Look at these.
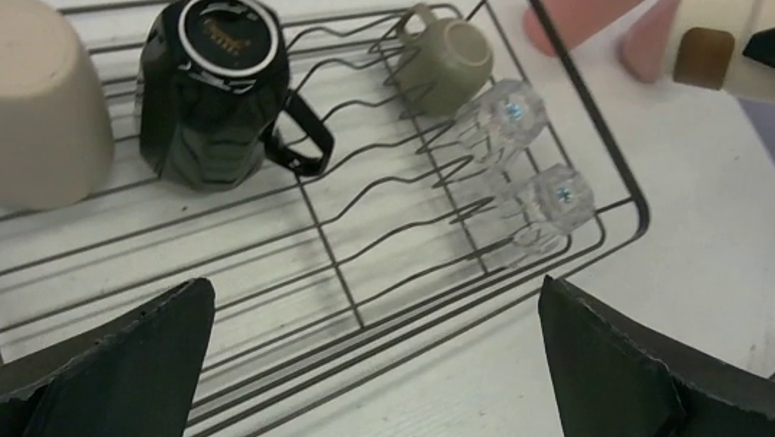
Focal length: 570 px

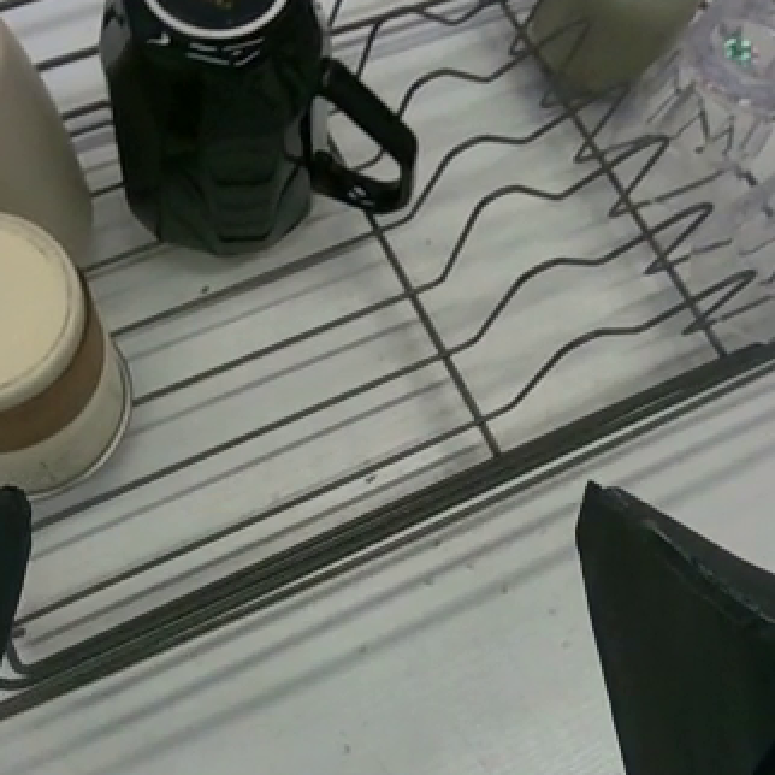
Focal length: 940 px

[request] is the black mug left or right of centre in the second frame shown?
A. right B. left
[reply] B
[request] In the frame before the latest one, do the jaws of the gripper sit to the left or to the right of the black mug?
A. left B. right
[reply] B
